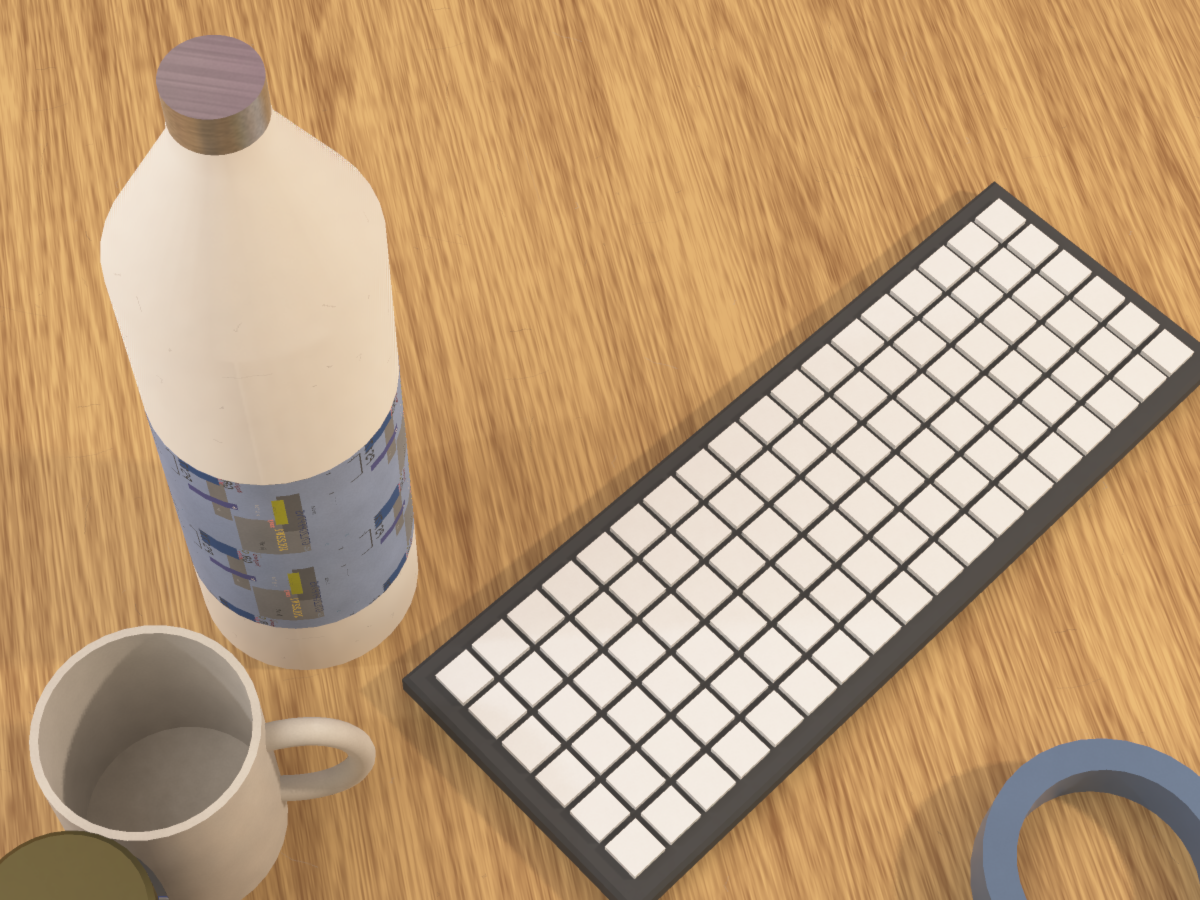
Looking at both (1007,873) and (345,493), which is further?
(1007,873)

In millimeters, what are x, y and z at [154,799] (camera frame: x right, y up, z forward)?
(-170, -134, 781)

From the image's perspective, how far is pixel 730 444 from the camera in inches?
33.53

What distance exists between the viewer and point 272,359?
61.3 centimetres

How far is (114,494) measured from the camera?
0.85 m

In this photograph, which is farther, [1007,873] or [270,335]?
[1007,873]

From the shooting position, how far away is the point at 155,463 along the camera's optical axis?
857mm

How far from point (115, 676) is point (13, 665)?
91mm

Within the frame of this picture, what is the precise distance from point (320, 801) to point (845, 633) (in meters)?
0.22

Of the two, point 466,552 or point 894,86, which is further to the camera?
point 894,86

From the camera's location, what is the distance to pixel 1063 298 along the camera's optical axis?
0.90 metres

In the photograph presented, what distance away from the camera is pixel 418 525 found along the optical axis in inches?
33.35

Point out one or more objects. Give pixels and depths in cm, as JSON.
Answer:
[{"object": "mug", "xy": [175, 755], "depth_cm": 79.0}, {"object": "bottle", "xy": [267, 364], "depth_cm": 61.5}]

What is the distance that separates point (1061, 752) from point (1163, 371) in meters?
0.19

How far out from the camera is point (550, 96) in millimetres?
960

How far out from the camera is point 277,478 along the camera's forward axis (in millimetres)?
676

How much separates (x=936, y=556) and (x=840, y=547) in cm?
3.9

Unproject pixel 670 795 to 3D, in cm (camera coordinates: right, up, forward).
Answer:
(2.7, -13.1, 77.5)
